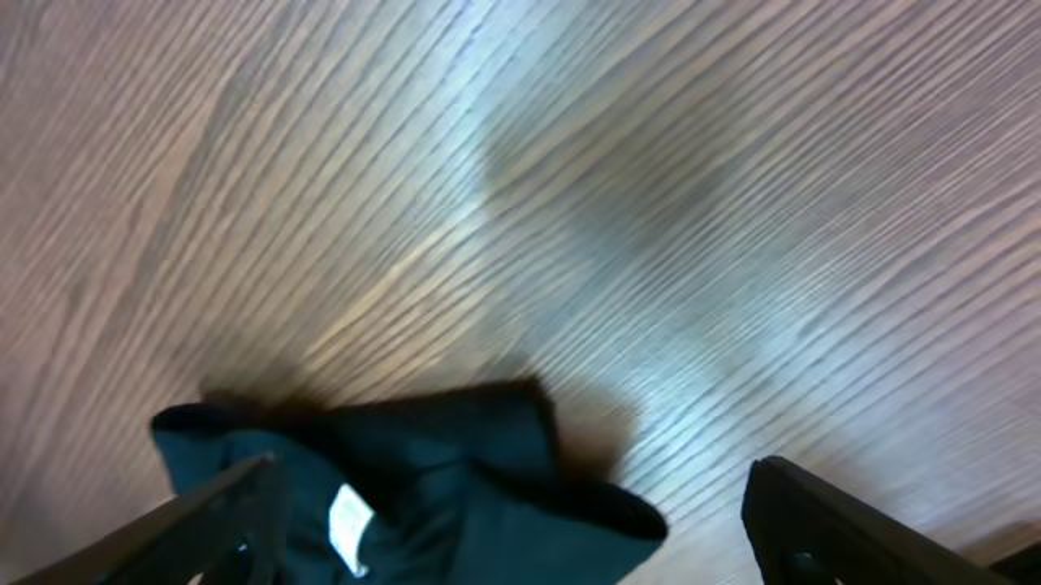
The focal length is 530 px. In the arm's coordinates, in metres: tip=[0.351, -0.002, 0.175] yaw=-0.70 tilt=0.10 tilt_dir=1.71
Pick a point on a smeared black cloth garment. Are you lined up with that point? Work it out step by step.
Smeared black cloth garment: at (485, 520)
Spot straight below the gripper: (543, 230)
Offset right in the image ≈ -0.029 m
Offset up in the image ≈ -0.168 m
Image right, in the arm's axes = (cos(yaw), sin(yaw)) = (cos(-0.70), sin(-0.70)) = (0.765, -0.644)
Image up, in the arm's axes = (-sin(yaw), cos(yaw)) = (0.644, 0.765)
Move = offset right × image right + offset up × image up = -0.029 × (0.765, -0.644) + (-0.168) × (0.644, 0.765) = (-0.130, -0.110) m
New position = tip + move = (0.351, -0.002) + (-0.130, -0.110) = (0.221, -0.112) m
Distance to move = √((-0.130)² + (-0.110)²) = 0.170 m
Lined up (within 0.02 m)? 0.170 ≥ 0.02, so no
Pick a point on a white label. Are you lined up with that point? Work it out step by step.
White label: at (348, 511)
Spot straight below the gripper: (543, 230)
Offset right in the image ≈ -0.107 m
Offset up in the image ≈ -0.162 m
Image right, in the arm's axes = (cos(yaw), sin(yaw)) = (cos(-0.70), sin(-0.70)) = (0.765, -0.644)
Image up, in the arm's axes = (-sin(yaw), cos(yaw)) = (0.644, 0.765)
Move = offset right × image right + offset up × image up = -0.107 × (0.765, -0.644) + (-0.162) × (0.644, 0.765) = (-0.186, -0.055) m
New position = tip + move = (0.351, -0.002) + (-0.186, -0.055) = (0.165, -0.057) m
Distance to move = √((-0.186)² + (-0.055)²) = 0.194 m
Lined up (within 0.02 m)? 0.194 ≥ 0.02, so no
